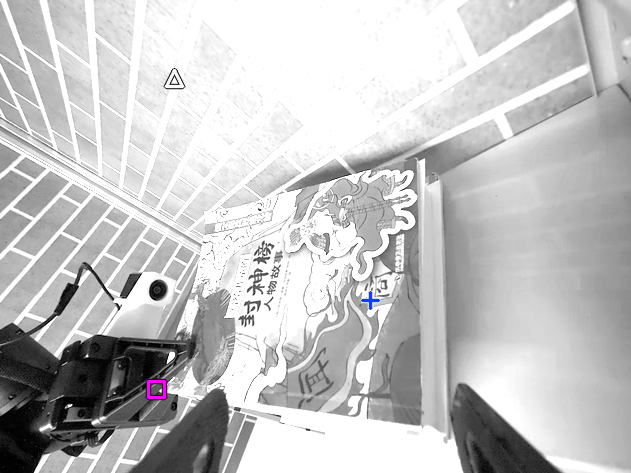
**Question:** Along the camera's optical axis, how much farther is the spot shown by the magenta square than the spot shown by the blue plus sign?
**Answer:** The depth of the spot shown by the magenta square minus the depth of the spot shown by the blue plus sign comes out to 6.2 centimeters.

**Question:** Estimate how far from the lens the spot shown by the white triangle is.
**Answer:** The camera is separated from the spot shown by the white triangle by 30.5 centimeters.

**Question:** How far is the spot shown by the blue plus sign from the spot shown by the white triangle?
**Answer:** Taking depth into account, the spot shown by the blue plus sign and the spot shown by the white triangle are 30.4 centimeters apart.

